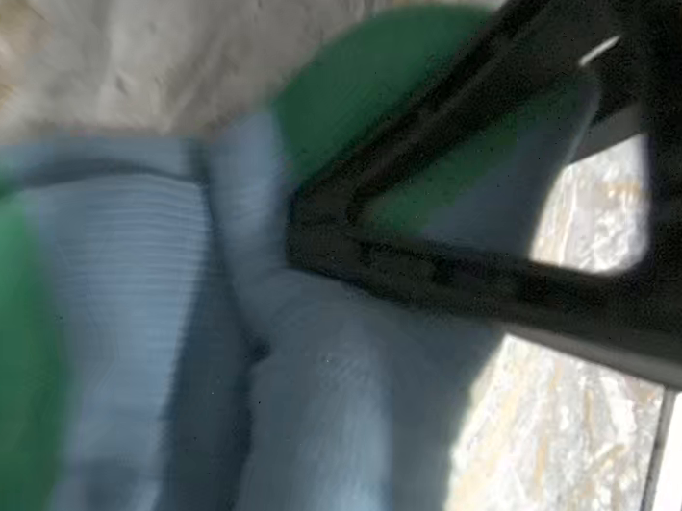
Q1. does the spot at [245, 223] sit further than 9.2 cm away from the lens
A1. yes

Q2. What's the distance to the spot at [88, 299] from the camera position?
A2. 13.1 cm

Q3. What's the length of the vector from the spot at [88, 299] to the spot at [409, 198]?
A3. 6.8 cm

